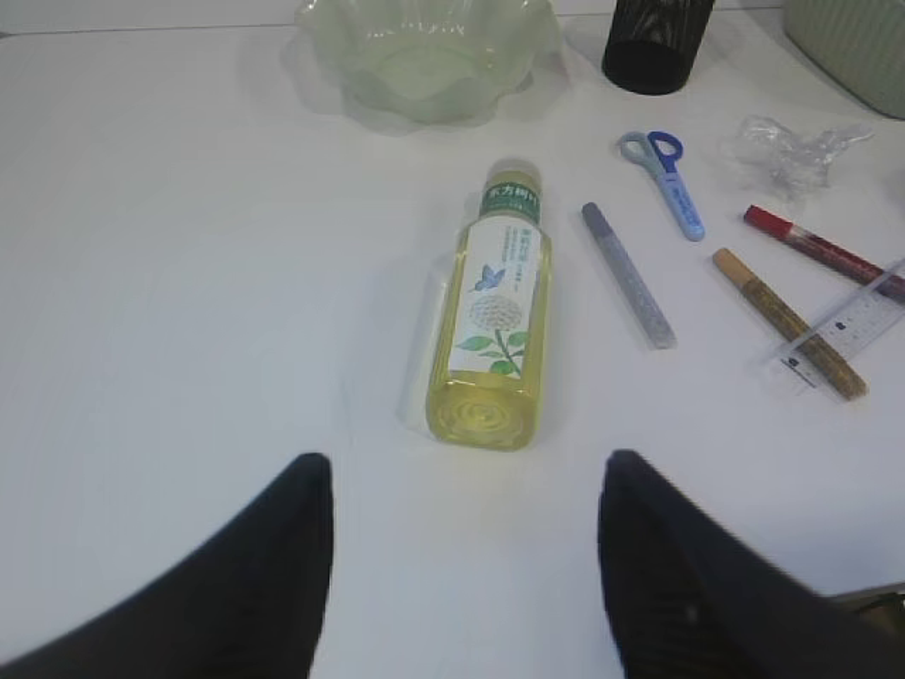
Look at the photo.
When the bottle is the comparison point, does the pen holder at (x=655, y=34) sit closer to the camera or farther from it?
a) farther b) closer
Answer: a
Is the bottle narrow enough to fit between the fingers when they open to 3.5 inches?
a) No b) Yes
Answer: b
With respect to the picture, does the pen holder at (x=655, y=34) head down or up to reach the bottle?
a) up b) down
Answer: b
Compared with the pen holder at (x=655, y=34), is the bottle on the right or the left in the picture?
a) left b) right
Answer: a
